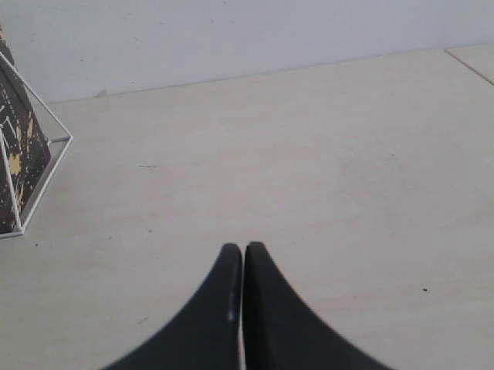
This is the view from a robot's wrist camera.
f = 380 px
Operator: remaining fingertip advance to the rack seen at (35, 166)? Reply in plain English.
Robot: Along the gripper's pointing direction, the rack seen at (35, 166) lies ahead of the fingertips by 13.1 inches.
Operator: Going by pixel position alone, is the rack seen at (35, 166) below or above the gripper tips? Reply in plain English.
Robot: The rack seen at (35, 166) appears above the gripper tips in the 2D image.
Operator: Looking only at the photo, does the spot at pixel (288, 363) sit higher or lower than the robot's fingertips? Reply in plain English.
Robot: The spot at pixel (288, 363) is lower in the photo.
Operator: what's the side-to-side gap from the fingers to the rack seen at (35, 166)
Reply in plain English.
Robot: Lining my fingers up with the rack seen at (35, 166) takes a sideways move of 9.8 inches to the left.
